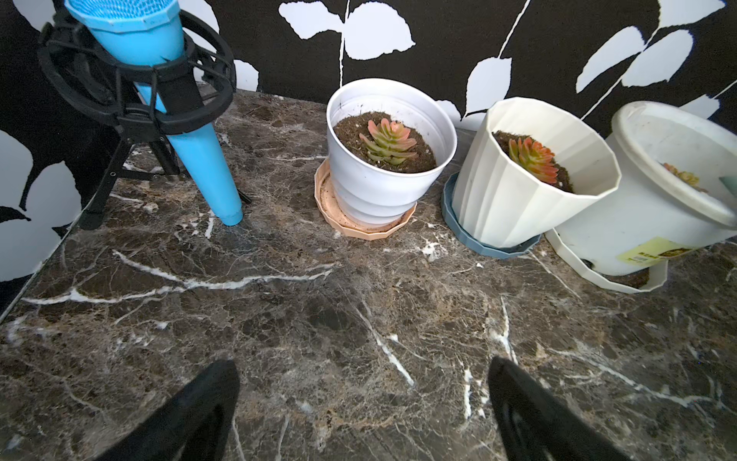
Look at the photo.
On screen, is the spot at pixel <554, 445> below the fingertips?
Yep.

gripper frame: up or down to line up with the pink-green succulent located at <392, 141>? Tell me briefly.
The gripper should go up.

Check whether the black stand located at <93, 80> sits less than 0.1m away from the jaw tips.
Nope.

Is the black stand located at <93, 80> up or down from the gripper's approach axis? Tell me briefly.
Move up.

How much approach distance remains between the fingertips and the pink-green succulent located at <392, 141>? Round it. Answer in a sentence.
Only counting the approach direction, the pink-green succulent located at <392, 141> is forward of the fingertip plane by 0.21m.

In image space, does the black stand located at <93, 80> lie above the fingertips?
Yep.

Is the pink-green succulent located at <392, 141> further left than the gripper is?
Nope.

